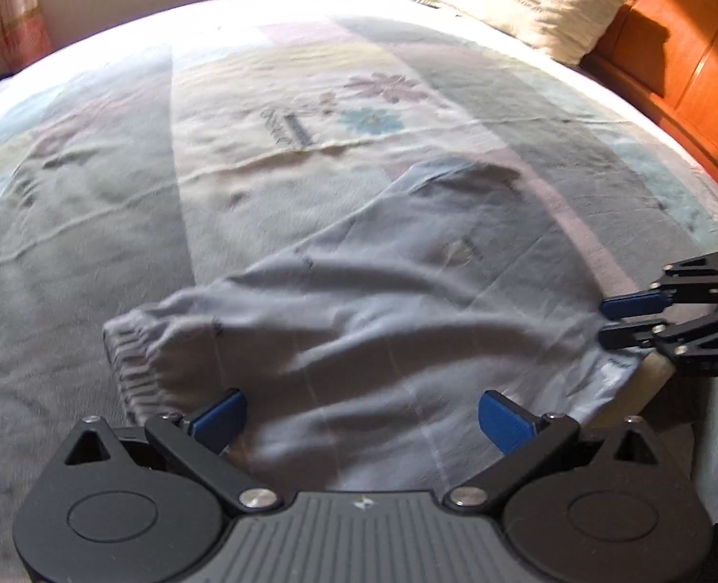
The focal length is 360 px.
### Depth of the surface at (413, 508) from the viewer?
5.6 centimetres

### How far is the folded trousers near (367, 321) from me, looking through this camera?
18.8 centimetres

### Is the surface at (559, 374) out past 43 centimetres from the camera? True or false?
false

